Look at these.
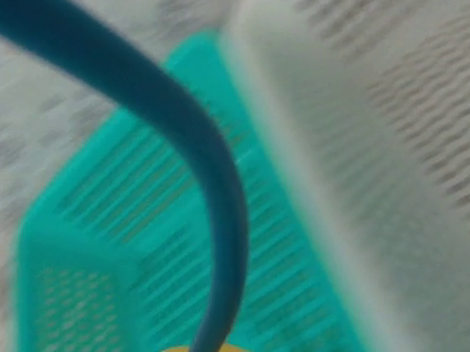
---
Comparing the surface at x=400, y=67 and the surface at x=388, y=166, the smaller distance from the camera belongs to the surface at x=388, y=166.
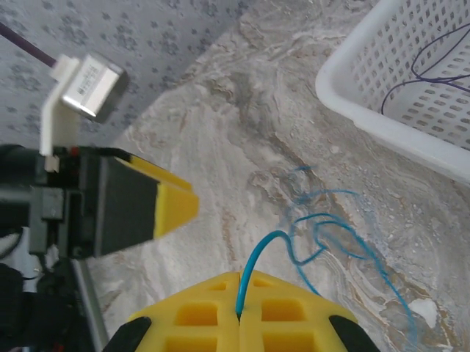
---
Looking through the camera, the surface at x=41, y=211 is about sixteen centimetres away.
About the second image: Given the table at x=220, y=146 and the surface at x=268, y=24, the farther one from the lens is the surface at x=268, y=24.
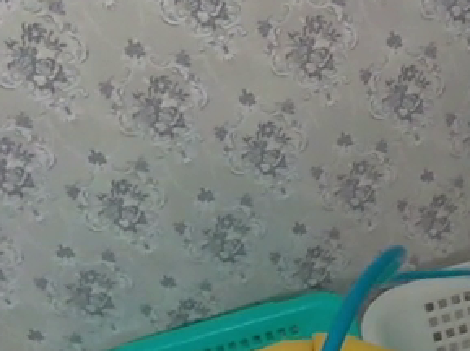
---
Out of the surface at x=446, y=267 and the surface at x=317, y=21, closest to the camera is the surface at x=317, y=21.
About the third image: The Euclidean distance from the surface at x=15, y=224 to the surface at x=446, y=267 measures thirty-seven centimetres.
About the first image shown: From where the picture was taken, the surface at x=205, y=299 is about forty centimetres away.
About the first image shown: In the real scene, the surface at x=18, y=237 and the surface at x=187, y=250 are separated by fifteen centimetres, point to point.
